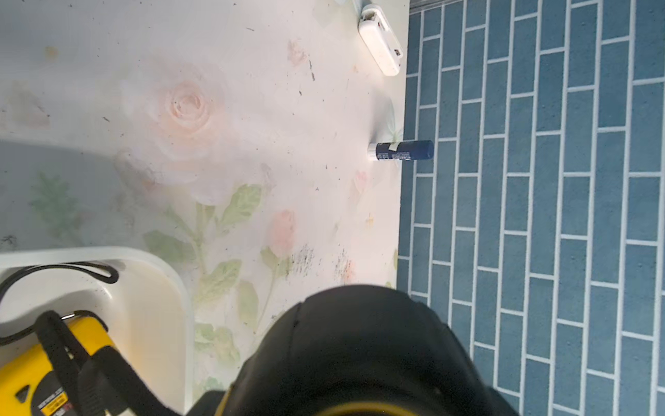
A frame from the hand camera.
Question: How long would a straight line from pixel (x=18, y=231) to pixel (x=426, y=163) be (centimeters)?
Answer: 58.9 centimeters.

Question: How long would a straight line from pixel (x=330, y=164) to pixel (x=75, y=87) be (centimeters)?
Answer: 27.9 centimeters.

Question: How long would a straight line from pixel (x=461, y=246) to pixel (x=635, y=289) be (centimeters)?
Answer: 25.7 centimeters.

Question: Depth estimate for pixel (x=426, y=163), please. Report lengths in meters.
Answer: 0.662 meters.

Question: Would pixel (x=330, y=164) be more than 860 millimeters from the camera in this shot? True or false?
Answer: False.

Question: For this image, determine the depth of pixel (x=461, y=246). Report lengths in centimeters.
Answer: 63.4 centimeters.

